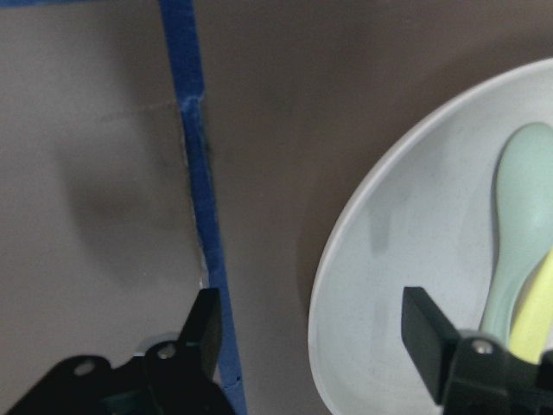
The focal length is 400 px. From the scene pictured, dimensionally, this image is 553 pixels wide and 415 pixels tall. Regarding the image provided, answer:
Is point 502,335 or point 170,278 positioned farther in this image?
point 502,335

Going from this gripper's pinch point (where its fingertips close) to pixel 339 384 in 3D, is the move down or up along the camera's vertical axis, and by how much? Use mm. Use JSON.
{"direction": "down", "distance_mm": 45}

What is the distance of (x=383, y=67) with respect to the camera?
15.5 cm

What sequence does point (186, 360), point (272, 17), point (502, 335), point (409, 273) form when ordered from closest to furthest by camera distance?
point (186, 360), point (272, 17), point (409, 273), point (502, 335)

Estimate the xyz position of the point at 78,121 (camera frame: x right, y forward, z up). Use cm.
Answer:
(-6.9, 13.5, 2.8)

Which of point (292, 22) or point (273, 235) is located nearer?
point (292, 22)

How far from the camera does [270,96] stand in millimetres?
148

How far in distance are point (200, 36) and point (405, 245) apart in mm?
125

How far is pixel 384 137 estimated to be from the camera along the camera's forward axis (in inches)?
6.59

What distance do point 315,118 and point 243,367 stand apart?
0.408ft

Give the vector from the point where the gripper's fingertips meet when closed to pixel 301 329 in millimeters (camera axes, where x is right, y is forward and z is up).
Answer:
(-3, 38, -22)

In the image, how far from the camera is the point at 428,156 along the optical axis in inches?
6.61

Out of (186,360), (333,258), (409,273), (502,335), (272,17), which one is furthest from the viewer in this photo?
(502,335)

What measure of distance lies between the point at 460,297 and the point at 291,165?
122 millimetres

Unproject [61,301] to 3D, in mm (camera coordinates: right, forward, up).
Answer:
(-88, 160, -38)

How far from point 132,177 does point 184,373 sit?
0.079 m

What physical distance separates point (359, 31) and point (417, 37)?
2.5 centimetres

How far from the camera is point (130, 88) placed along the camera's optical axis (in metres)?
0.135

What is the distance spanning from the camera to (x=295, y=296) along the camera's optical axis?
7.41 inches

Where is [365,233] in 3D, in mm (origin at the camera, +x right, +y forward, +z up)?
(35, 174, -12)

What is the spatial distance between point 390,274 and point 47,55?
0.162 metres

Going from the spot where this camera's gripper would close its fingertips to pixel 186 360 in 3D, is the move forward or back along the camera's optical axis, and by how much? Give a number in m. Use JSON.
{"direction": "back", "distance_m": 0.058}

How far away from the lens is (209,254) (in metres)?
0.168

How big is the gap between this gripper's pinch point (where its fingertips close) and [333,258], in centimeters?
2.0

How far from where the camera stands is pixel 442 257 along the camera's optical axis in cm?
19.8

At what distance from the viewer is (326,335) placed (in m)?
0.178

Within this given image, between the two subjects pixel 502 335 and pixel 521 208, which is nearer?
pixel 521 208
